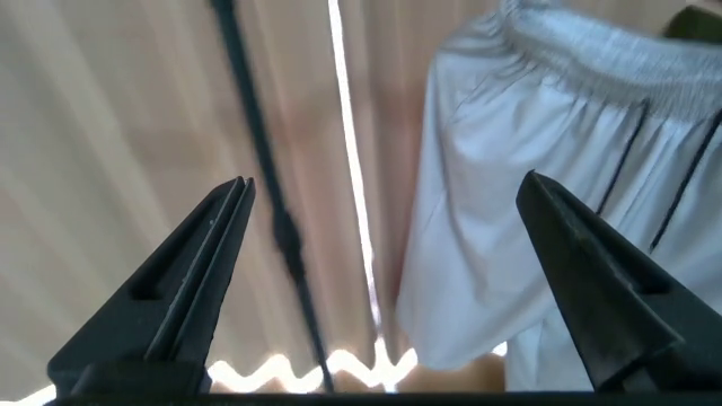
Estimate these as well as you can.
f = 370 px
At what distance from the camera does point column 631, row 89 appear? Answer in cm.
31.8cm.
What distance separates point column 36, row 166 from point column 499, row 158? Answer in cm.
72.7cm.
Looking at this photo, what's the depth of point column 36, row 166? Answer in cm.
61.0cm.
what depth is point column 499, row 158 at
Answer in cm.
45.1cm.
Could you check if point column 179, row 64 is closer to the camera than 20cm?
No.
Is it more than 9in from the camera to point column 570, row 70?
Yes.
